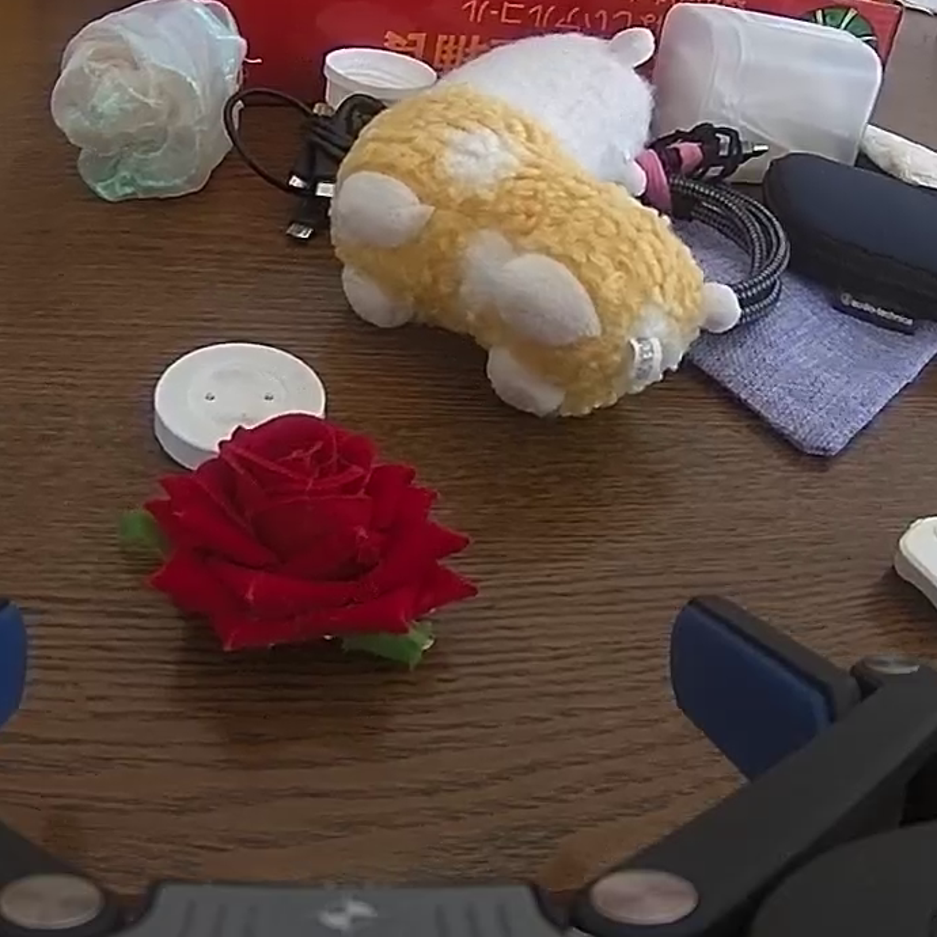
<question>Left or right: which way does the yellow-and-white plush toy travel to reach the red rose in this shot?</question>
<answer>Left.</answer>
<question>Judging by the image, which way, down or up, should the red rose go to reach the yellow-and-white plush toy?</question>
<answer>Up.</answer>
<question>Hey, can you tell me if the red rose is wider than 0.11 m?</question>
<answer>No.</answer>
